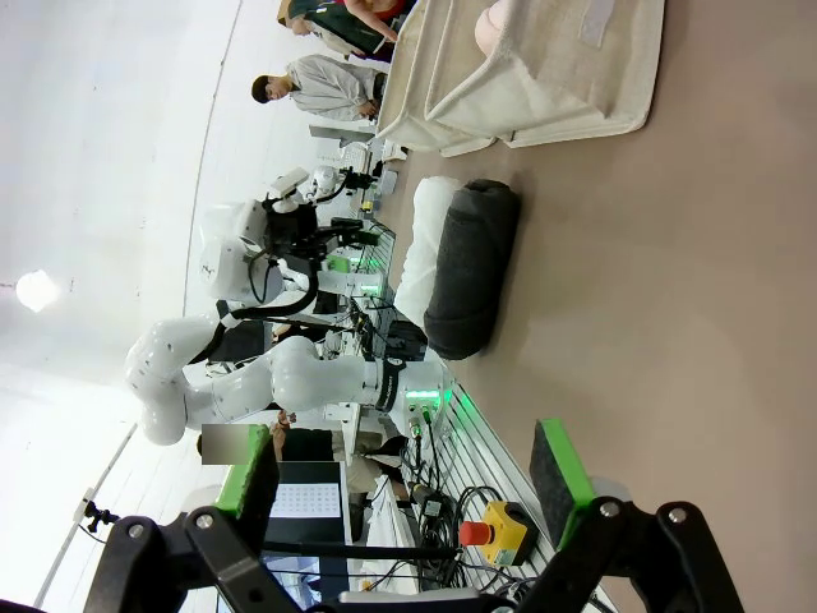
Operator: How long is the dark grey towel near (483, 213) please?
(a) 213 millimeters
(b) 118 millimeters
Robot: a
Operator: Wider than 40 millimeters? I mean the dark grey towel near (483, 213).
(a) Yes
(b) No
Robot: a
